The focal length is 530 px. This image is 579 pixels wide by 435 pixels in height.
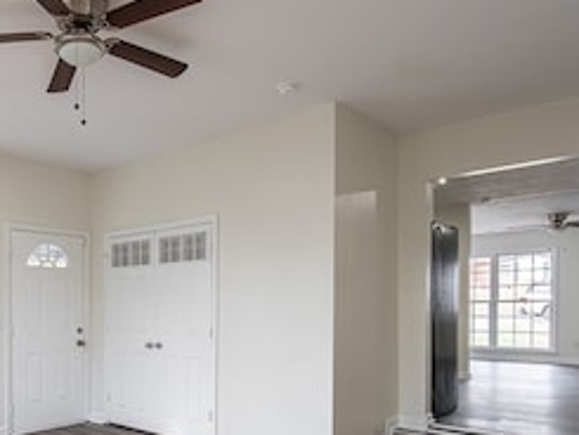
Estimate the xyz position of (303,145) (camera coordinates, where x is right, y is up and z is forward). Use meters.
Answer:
(0.02, 0.52, 4.53)

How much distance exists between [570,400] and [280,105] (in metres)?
5.25

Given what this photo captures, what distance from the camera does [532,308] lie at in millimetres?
12126

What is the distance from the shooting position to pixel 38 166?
17.4ft

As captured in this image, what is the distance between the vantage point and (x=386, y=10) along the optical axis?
10.7ft

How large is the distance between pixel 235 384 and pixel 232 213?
4.95ft

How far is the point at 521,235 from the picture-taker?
487 inches

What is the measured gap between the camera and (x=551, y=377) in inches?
370

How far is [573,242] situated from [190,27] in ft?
34.7

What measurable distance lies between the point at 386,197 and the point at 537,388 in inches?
176

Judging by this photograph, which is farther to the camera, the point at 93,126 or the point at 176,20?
the point at 93,126

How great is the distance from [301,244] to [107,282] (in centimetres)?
244

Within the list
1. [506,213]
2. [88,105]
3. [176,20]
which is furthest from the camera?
[506,213]

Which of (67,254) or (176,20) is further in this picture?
(67,254)

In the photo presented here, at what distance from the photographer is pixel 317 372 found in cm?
414

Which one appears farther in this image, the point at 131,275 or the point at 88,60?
the point at 131,275

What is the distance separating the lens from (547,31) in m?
3.72

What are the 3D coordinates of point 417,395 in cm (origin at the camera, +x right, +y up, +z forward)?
(107, -166, 508)

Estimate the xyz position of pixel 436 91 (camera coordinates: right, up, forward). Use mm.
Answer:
(922, 829, 4465)

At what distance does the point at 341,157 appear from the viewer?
446 cm

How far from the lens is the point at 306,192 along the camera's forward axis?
445 cm

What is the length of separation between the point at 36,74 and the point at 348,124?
239cm

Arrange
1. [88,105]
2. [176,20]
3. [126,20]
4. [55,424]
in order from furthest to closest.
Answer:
[55,424] → [88,105] → [176,20] → [126,20]
